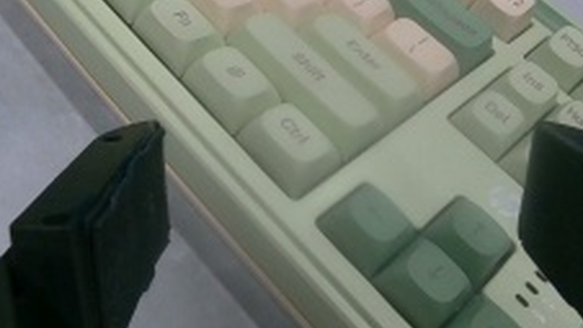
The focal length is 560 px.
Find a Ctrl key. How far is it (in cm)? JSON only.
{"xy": [285, 143], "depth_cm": 14.1}
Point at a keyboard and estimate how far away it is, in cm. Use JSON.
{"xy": [279, 16], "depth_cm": 17.2}
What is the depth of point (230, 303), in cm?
14.1
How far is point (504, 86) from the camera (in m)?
0.17
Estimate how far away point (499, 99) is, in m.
0.17
